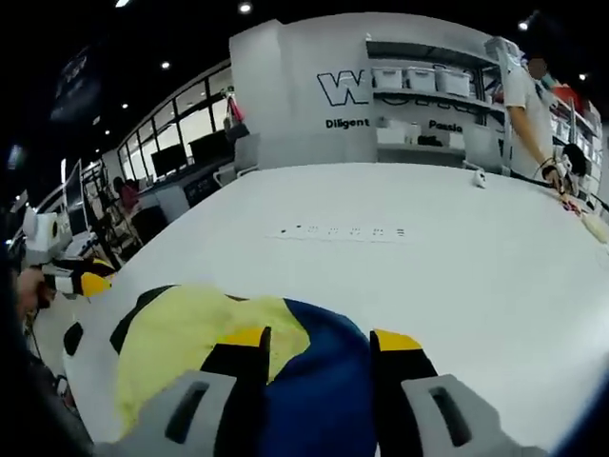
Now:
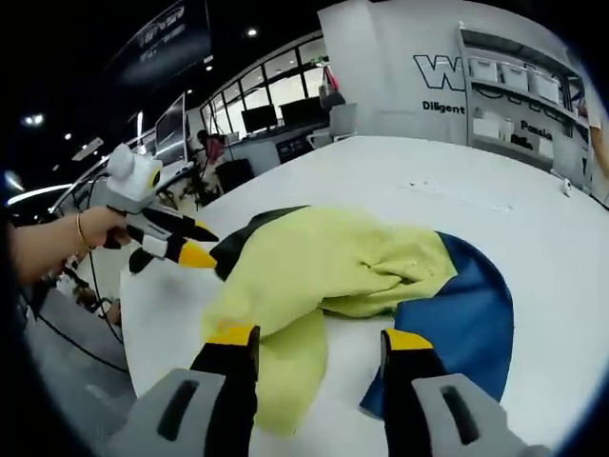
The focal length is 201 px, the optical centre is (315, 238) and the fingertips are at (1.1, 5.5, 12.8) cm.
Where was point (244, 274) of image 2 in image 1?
[127, 368]
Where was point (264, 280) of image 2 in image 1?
[139, 373]
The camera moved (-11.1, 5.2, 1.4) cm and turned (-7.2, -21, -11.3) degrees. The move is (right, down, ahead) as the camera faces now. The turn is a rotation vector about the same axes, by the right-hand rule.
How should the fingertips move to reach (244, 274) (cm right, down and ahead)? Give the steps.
Same point in image 1: (127, 368)
Lens distortion: too large to triangulate
Depth ≈ 18.8 cm
Right of the camera ≈ -7.1 cm
Down from the camera ≈ 3.6 cm
From the fingertips = (right, down, depth) − fingertips = (-7.1, 3.6, 18.8) − (1.1, 5.5, 12.8) = (-8.2, -1.9, 6.0) cm
Would closing now pinch that exact spot? no
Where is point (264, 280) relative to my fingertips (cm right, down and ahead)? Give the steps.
Same point in image 1: (139, 373)
Lens distortion: too large to triangulate
Depth ≈ 17.6 cm
Right of the camera ≈ -4.7 cm
Down from the camera ≈ 3.8 cm
From the fingertips = (right, down, depth) − fingertips = (-4.7, 3.8, 17.6) − (1.1, 5.5, 12.8) = (-5.8, -1.7, 4.8) cm
Would closing now pinch that exact spot? no
